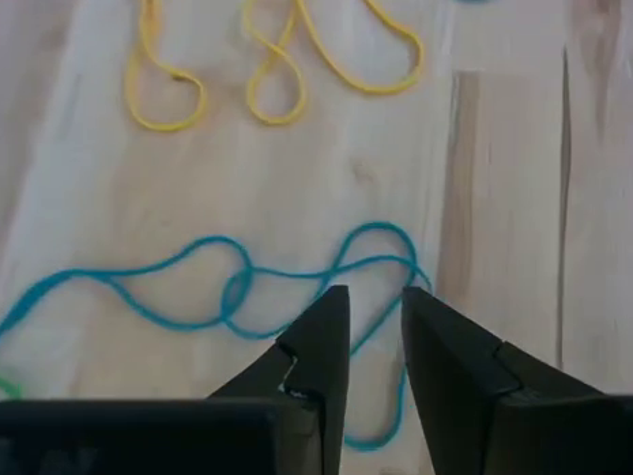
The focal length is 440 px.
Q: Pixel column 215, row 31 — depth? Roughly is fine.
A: 20 cm
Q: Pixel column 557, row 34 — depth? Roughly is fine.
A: 18 cm
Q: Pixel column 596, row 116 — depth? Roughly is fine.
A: 17 cm
